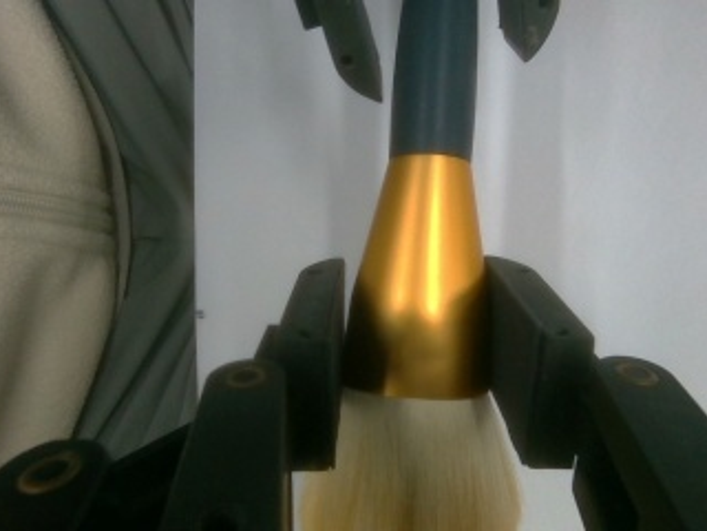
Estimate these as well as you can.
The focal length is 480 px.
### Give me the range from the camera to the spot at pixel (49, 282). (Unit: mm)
225 mm.

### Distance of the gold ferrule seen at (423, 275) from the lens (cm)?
8.1 cm.

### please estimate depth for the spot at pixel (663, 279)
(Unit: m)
0.164 m.

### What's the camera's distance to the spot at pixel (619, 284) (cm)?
16.5 cm.

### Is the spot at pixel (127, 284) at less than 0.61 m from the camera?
Yes.

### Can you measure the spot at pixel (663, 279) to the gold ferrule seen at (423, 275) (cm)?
12.8 cm.

